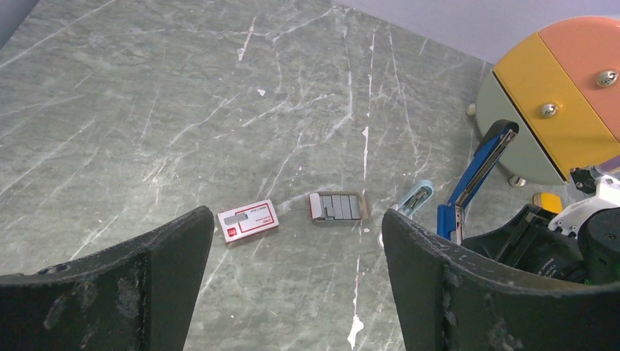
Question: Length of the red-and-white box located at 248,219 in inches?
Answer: 2.6 inches

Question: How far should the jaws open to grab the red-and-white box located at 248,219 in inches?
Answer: 1.4 inches

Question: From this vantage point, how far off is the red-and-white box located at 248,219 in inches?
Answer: 15.3 inches

